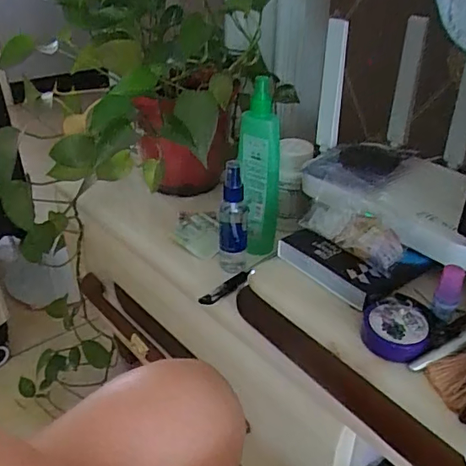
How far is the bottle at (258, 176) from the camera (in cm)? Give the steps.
Endpoints: (258, 76), (258, 255)
True size: about 21.0 cm
Apparent size = 255 - 76 = 179 px
Focal length: about 500 px
Depth = focal length * true size / apparent size = 500 * 21.0 / 179 = 58.7 cm
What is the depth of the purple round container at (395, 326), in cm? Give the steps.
Endpoints: (360, 330), (430, 330)
True size: about 5.5 cm
Apparent size = 430 - 360 = 70 px
Depth = focal length * true size / apparent size = 500 * 5.5 / 70 = 39.3 cm
